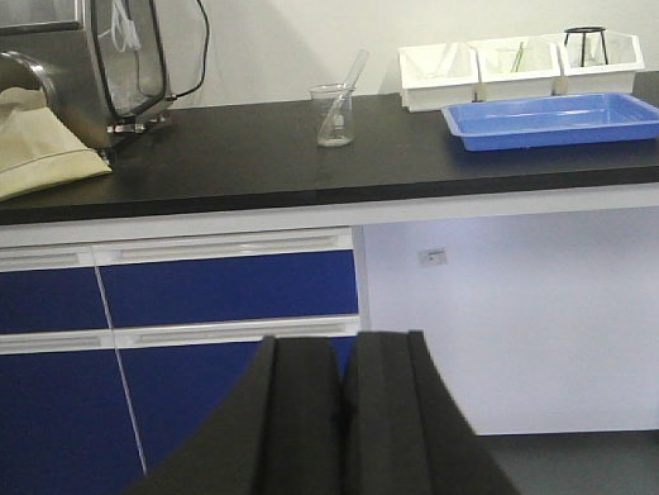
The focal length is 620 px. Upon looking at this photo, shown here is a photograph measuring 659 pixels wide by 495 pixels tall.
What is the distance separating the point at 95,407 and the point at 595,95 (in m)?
1.019

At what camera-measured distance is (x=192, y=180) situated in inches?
37.90

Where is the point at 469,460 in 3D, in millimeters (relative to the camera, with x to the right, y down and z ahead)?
(18, 27, 81)

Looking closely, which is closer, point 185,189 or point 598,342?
point 185,189

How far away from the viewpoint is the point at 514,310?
4.350 feet

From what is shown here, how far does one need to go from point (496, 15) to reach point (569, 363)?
81.0 centimetres

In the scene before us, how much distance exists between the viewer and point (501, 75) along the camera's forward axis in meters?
1.223

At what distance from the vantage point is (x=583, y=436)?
1435mm

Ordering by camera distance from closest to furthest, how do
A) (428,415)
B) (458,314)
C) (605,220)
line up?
(428,415)
(605,220)
(458,314)

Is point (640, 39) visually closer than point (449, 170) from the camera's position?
No

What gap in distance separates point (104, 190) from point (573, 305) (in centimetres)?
94.9

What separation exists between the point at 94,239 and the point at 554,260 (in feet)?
2.886

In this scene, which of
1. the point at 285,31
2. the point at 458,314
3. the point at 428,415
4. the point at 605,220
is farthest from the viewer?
the point at 285,31

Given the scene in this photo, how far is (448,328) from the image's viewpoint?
4.443 feet

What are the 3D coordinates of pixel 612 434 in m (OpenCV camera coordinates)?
(0.643, 0.424, 1.431)

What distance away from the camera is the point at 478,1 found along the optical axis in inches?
56.22

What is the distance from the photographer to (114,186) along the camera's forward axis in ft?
3.194

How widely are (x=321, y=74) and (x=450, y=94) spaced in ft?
1.286

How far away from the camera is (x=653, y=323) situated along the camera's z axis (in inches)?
51.72

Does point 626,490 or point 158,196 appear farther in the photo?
point 626,490

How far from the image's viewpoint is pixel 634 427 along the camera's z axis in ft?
4.641

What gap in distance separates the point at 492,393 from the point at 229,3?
1.091m

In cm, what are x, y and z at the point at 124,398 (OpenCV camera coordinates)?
(-33.1, 24.4, 103.8)
